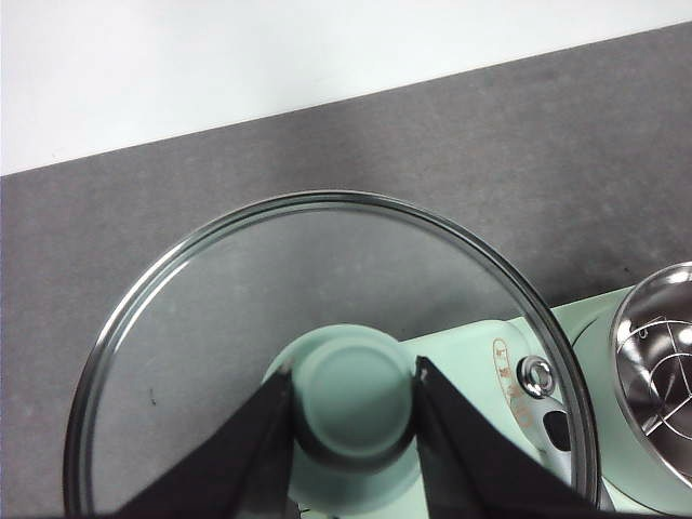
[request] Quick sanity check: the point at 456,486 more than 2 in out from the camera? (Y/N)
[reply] Y
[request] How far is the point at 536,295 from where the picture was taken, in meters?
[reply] 0.167 m
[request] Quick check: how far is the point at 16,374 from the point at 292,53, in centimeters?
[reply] 40.1 cm
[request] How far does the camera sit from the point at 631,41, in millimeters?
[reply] 605 mm
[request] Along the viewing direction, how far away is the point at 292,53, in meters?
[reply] 0.508 m
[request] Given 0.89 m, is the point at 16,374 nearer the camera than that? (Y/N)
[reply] Y
